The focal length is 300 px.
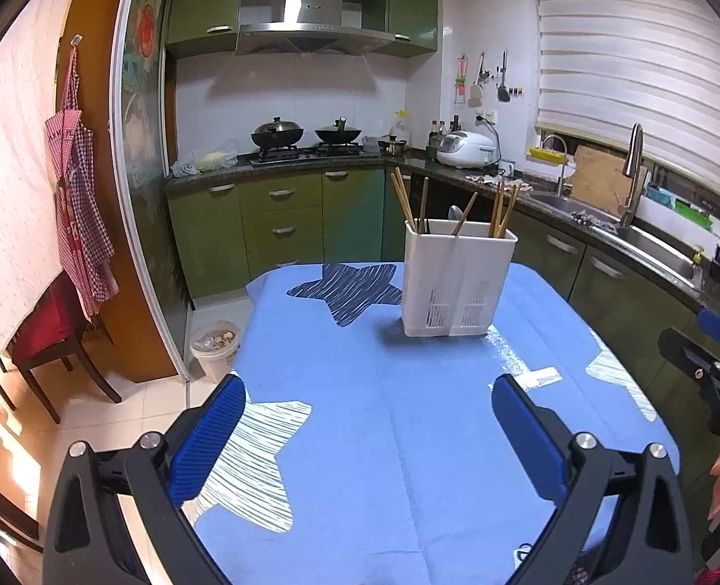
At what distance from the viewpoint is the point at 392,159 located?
1.672 metres

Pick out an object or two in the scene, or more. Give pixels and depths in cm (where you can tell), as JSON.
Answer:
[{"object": "white slotted utensil holder", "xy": [456, 280], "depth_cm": 37.3}, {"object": "spoon", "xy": [454, 213]}, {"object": "bin", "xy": [215, 340], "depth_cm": 125.4}, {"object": "blue cloth", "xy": [385, 413], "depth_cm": 31.3}, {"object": "wooden chair", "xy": [54, 336]}]

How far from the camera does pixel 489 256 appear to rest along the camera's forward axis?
0.353m

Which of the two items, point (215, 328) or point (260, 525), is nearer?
point (260, 525)

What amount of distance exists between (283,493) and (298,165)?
5.130 feet

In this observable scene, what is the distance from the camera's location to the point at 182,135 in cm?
154.1

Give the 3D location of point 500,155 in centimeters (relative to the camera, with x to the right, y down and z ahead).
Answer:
(83.0, -82.4, 151.1)

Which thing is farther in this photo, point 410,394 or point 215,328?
point 215,328

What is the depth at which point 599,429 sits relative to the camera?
257 millimetres

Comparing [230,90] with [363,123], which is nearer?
[230,90]

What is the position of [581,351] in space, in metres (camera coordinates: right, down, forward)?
(0.357, 0.095, 0.382)

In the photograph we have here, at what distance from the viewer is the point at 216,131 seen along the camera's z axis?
163.5 cm

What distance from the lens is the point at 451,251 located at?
1.147 feet

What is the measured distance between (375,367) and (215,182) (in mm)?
1414

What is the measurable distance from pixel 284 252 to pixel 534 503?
67.78 inches

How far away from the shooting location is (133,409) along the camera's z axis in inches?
39.69

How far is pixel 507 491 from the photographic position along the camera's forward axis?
0.219 metres

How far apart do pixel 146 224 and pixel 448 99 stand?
6.453 ft
